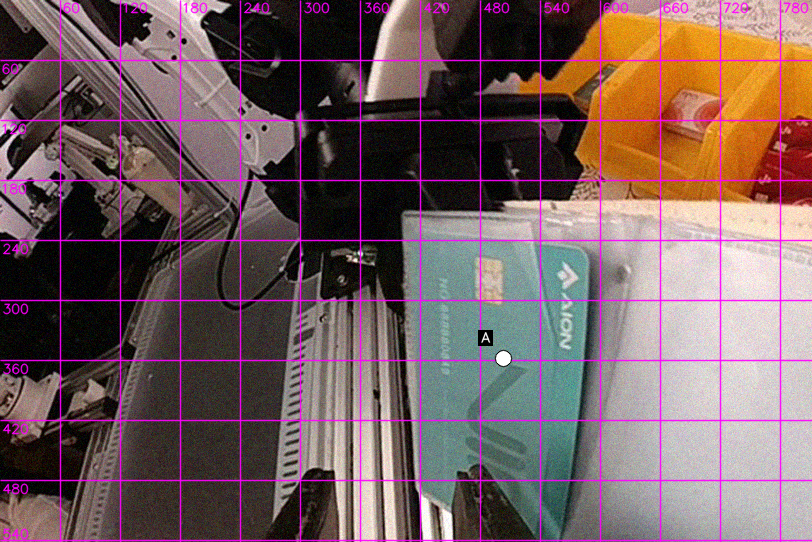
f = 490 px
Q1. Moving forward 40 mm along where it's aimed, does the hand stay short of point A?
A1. No

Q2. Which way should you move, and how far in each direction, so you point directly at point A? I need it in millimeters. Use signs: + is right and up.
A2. (26, 13)

